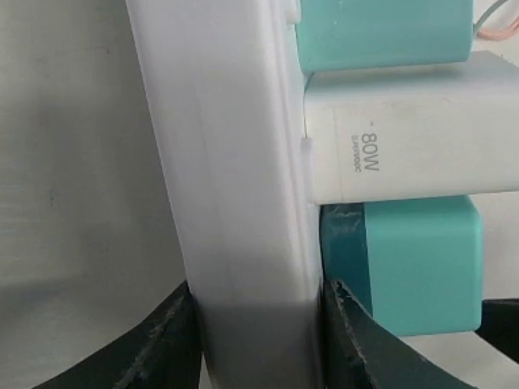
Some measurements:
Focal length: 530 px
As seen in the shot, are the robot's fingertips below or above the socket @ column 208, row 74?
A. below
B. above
A.
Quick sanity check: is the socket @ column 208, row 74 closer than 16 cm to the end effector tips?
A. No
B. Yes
B.
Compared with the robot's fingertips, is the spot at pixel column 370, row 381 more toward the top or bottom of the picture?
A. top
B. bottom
B.
